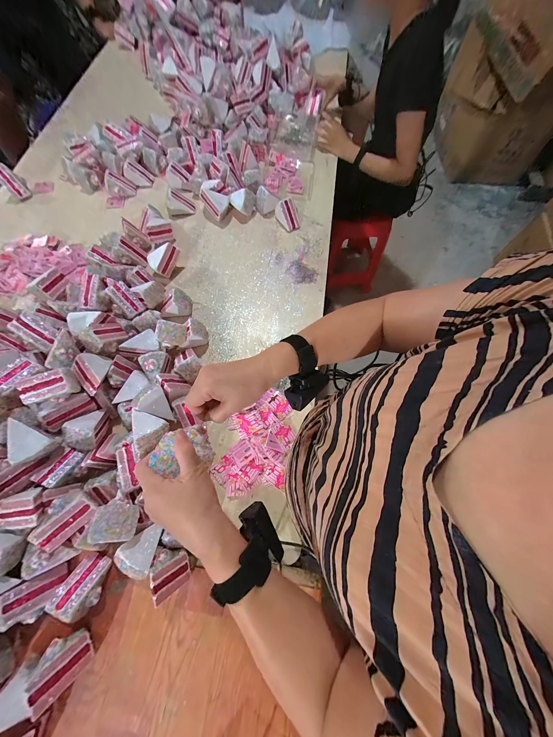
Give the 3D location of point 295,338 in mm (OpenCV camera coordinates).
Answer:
(27, -42, 331)

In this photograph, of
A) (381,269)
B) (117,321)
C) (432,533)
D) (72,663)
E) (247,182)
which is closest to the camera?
(432,533)

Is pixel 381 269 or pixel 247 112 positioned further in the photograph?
pixel 381 269

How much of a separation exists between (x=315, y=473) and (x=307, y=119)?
1.227 metres

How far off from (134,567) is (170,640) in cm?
15.6

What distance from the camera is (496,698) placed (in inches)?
4.07

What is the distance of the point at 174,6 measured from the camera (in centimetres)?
93.2

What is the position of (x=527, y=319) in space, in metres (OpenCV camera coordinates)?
(0.170, -0.033, 0.162)

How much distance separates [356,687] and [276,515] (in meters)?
0.316

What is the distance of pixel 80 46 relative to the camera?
1.380 meters

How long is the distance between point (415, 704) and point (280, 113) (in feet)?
4.712

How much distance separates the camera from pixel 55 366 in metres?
0.516

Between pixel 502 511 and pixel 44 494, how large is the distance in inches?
25.75

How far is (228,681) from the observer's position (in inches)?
16.32

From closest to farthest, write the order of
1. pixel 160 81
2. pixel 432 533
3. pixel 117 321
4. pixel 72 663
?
1. pixel 432 533
2. pixel 72 663
3. pixel 117 321
4. pixel 160 81

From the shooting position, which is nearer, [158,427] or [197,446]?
[197,446]

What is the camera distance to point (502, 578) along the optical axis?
0.380 feet

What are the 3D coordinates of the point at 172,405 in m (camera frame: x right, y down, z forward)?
(-0.231, 0.082, 0.528)

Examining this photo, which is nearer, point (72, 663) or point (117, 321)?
point (72, 663)

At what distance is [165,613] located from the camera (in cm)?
43.5

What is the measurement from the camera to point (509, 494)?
128 millimetres

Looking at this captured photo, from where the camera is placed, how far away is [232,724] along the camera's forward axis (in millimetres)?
396

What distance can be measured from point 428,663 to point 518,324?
0.208 m
